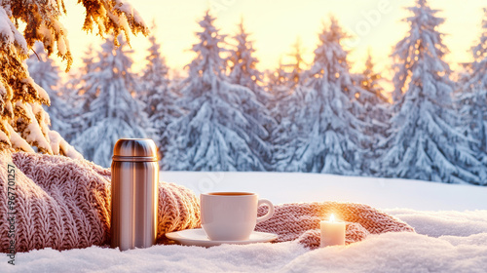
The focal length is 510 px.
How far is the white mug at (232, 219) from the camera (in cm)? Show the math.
Edge pixels: (200, 214), (273, 214)
Real span ≈ 23.3 cm
Span in the image = 273 − 200 = 73 px
Depth = focal length × real span ÷ span in the image = 510 × 23.3 ÷ 73 = 162.8 cm
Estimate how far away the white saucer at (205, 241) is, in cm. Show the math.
Edge pixels: (165, 234), (276, 239)
Real span ≈ 36.3 cm
Span in the image = √((276 − 165)² + (239 − 234)²) = 111 px
Depth = focal length × real span ÷ span in the image = 510 × 36.3 ÷ 111 = 166.8 cm
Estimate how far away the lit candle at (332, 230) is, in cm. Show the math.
Edge pixels: (332, 213), (332, 245)
Real span ≈ 9.0 cm
Span in the image = 245 − 213 = 32 px
Depth = focal length × real span ÷ span in the image = 510 × 9.0 ÷ 32 = 143.4 cm
